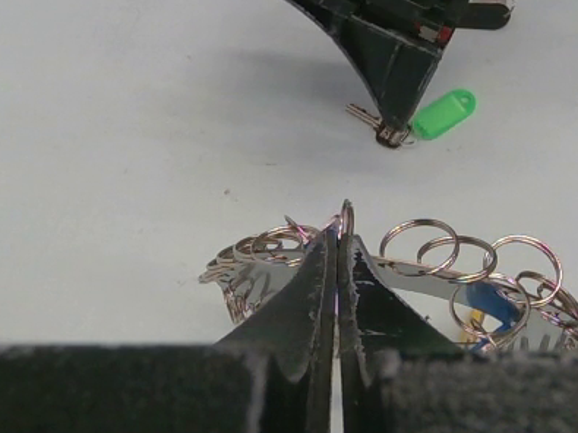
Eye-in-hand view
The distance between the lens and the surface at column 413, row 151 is 38.1 cm.
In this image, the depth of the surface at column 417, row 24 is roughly 29.2 cm.
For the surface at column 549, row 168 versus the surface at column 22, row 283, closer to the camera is the surface at column 549, row 168.
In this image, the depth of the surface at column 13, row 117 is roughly 50.1 cm.
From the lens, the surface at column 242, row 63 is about 45.8 cm away.
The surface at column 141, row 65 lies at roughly 48.7 cm from the camera.
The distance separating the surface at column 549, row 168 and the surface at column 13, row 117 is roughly 42.9 cm.
